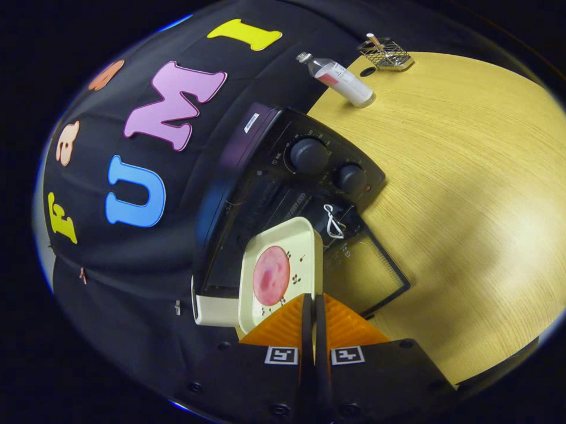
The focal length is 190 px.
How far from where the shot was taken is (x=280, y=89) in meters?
0.60

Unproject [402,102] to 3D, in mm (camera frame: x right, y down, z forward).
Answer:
(205, -239, 248)

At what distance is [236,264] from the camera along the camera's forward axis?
0.894ft

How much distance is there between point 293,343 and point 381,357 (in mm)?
44

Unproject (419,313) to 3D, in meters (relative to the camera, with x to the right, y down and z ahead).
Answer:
(0.157, 0.141, 0.156)

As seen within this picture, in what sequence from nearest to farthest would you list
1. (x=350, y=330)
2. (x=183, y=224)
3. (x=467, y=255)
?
(x=350, y=330), (x=467, y=255), (x=183, y=224)

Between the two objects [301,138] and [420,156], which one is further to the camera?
[420,156]

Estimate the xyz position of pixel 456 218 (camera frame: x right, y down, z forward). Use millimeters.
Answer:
(194, 6, 153)

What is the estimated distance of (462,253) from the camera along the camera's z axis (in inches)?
5.35

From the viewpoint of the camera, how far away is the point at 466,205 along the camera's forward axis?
14.3 cm

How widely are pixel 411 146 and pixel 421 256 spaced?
183 millimetres

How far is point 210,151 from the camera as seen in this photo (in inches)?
26.53

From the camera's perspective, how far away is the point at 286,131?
16.2 cm

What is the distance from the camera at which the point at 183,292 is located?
2.798ft

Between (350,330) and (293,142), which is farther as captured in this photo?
(293,142)

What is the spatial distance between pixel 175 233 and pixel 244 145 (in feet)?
2.58

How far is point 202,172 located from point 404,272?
2.459 feet

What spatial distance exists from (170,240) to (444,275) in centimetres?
98.6

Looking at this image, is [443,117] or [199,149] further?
[199,149]

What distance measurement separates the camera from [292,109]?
15.4cm

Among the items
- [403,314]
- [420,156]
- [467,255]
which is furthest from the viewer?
[420,156]

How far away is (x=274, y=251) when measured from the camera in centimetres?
23.0

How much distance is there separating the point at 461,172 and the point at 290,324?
0.836 ft
